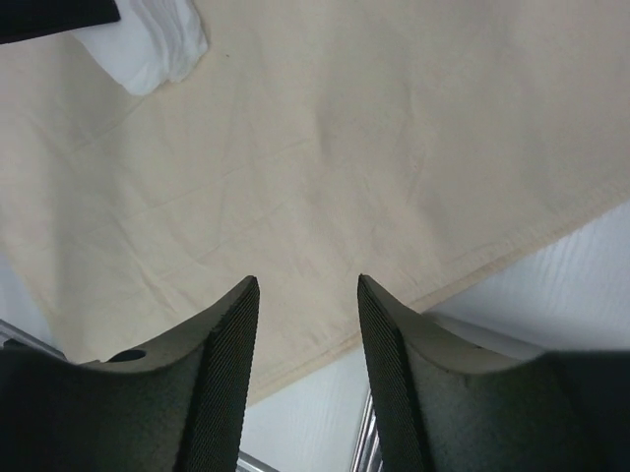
How much distance lies between the surface at 508,49 and the surface at 292,94, point to point?
0.130 m

How far off is the surface at 330,152 from whoever took this picture?
0.256 m

In this picture, how far from the camera is the surface at 328,353?
0.301 m

Does the camera see the surface at 508,49 at a greater distance than the surface at 318,58?
no

